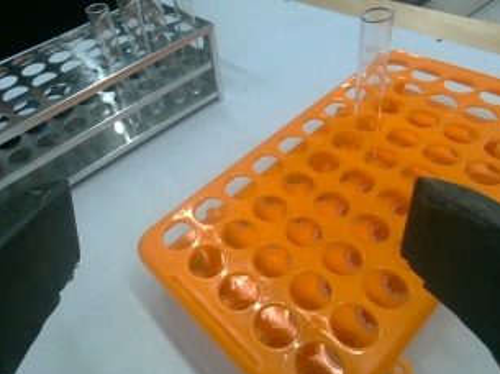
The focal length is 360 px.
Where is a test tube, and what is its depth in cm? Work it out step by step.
Position in the image: (377, 17)
Opposite edges: (358, 67), (386, 69)
Span in the image = √((386 − 358)² + (69 − 67)²) = 28 px
Physical span ≈ 1.4 cm
Distance from the camera = focal length × physical span ÷ span in the image = 360 × 1.4 ÷ 28 = 18.0 cm
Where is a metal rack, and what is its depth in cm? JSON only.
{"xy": [25, 127], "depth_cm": 23.6}
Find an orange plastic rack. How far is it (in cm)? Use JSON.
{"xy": [271, 255], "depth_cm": 17.3}
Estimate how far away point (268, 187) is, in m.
0.198
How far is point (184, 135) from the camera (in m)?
0.314
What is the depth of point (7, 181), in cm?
24.9
